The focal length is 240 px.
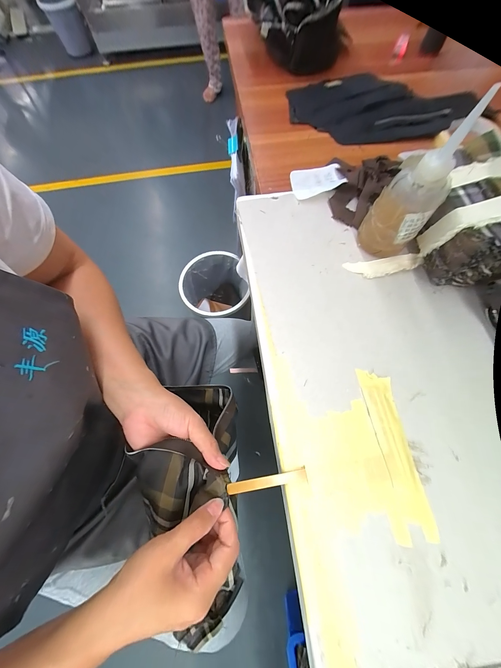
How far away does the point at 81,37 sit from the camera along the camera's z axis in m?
1.598

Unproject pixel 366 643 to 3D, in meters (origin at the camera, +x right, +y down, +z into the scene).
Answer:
(0.096, 0.257, 0.199)

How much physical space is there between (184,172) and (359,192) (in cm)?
137.3

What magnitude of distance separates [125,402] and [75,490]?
10.5cm

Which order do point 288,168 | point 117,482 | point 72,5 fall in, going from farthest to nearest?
point 72,5 > point 288,168 > point 117,482

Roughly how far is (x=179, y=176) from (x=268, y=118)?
115.5 cm

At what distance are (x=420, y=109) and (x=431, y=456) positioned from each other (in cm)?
58.3

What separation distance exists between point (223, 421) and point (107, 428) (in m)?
0.148

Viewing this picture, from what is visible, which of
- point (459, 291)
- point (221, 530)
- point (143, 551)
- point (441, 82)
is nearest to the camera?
point (143, 551)

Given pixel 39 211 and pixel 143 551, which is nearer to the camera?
pixel 143 551

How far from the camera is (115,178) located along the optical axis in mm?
1374

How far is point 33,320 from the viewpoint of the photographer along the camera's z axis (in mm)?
182

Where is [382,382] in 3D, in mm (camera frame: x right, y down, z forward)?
(152, 56, 277)

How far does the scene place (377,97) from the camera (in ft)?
1.464

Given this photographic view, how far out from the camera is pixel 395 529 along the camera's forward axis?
0.227m

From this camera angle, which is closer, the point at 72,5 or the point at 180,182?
the point at 180,182

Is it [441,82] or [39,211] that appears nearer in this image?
[39,211]

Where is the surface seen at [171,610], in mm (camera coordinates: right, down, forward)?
(-59, 206, 179)

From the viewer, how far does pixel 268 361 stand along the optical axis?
28.8cm

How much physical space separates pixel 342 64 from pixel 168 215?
3.830 feet

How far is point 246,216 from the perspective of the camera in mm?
370

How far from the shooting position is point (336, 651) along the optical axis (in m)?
0.197

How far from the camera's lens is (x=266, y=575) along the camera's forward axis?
2.504 ft
